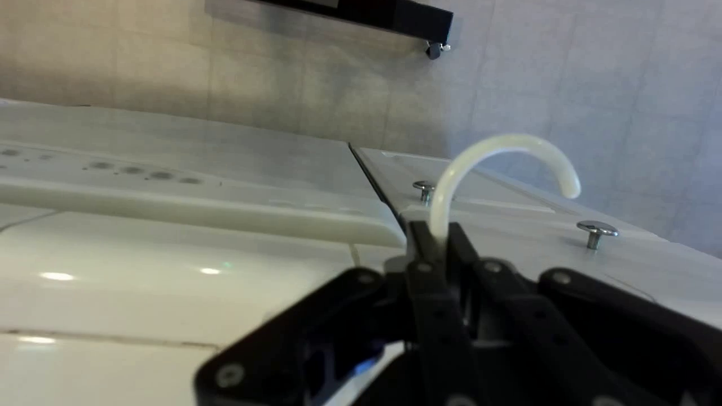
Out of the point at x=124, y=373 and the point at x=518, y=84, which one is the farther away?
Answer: point at x=518, y=84
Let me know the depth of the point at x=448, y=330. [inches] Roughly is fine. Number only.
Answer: 4
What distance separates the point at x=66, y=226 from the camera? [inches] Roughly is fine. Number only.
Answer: 7
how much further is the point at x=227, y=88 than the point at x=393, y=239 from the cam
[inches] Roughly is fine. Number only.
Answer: 32
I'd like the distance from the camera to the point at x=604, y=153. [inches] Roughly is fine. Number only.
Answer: 47
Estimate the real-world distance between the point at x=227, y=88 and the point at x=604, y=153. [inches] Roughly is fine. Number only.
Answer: 42
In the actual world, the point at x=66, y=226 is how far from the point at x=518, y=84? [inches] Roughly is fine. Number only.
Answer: 45
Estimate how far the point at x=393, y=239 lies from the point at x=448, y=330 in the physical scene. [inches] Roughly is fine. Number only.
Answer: 6
